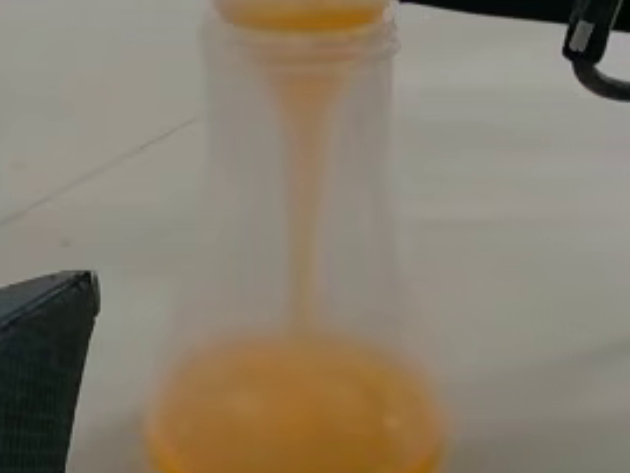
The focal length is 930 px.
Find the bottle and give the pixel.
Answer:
(295, 320)

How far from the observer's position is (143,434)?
10.46 inches

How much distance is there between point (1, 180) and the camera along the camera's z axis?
441 millimetres

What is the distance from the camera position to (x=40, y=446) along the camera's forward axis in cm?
8.2

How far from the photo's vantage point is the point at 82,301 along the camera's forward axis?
99 millimetres

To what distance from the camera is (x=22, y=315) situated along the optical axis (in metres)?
0.082

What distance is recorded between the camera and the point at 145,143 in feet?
1.588
